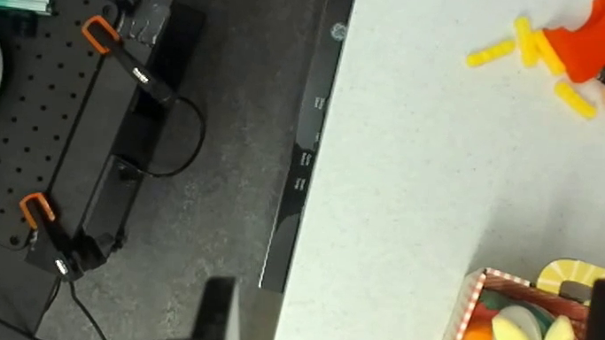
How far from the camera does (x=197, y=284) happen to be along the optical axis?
1.541 m

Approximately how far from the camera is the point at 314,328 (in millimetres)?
712

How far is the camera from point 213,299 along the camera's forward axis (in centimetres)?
14.0

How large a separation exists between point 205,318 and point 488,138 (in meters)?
0.631

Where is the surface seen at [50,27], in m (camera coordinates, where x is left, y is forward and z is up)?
(0.263, 0.684, 0.149)

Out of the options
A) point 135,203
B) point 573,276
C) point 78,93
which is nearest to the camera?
point 573,276

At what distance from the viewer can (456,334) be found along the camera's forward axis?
2.032ft

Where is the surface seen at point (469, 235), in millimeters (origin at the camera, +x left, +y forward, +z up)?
(-185, 721, -74)

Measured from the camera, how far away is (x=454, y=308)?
0.703 metres

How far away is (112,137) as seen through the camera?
0.701m

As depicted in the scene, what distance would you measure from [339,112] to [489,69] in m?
0.168

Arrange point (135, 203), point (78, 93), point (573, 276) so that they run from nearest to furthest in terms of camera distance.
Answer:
point (573, 276) < point (78, 93) < point (135, 203)

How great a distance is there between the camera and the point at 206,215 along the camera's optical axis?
1.534m

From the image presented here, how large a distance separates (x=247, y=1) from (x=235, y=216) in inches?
19.65

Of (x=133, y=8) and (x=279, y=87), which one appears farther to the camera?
(x=279, y=87)

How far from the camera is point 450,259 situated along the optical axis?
72.1cm

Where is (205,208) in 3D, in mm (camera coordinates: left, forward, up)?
(232, 1533, -92)

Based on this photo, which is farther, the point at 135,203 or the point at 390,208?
the point at 135,203

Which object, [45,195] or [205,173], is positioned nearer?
[45,195]

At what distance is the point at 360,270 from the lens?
0.713 metres

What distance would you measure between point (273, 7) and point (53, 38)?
2.947 feet

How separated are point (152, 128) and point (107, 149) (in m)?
0.803

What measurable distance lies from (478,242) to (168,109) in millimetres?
966
